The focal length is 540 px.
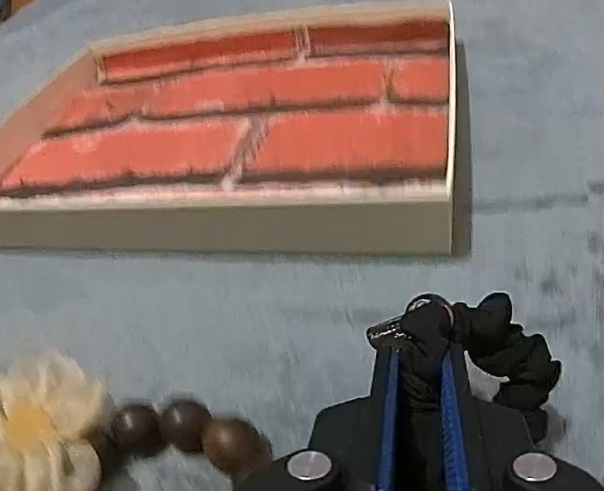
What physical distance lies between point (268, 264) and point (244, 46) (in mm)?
258

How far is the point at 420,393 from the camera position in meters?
0.11

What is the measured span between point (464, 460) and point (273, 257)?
0.18m

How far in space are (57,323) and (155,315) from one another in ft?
0.18

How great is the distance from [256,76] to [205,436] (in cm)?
29.8

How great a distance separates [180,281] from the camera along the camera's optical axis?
0.816ft

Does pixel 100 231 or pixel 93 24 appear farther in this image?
pixel 93 24

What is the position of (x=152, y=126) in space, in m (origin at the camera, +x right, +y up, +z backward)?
(-0.110, 0.083, -0.373)

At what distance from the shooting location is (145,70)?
0.46 metres

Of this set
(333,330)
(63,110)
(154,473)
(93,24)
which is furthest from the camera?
(93,24)

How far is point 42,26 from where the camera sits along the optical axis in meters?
0.72

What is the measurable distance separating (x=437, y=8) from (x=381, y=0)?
0.426 feet

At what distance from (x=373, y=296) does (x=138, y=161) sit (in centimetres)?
19.7

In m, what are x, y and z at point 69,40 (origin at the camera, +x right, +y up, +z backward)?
(-0.309, 0.253, -0.618)

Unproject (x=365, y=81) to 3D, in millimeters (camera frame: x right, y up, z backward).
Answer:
(41, 113, -361)

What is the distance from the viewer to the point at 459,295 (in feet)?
0.69

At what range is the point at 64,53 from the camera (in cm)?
58.0

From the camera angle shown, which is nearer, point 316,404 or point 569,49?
point 316,404

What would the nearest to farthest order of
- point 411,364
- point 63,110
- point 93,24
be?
point 411,364
point 63,110
point 93,24

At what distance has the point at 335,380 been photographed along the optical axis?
7.66 inches

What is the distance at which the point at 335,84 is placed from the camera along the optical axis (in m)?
0.37

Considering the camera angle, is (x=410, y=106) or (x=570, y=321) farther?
(x=410, y=106)

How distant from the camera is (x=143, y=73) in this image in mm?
461
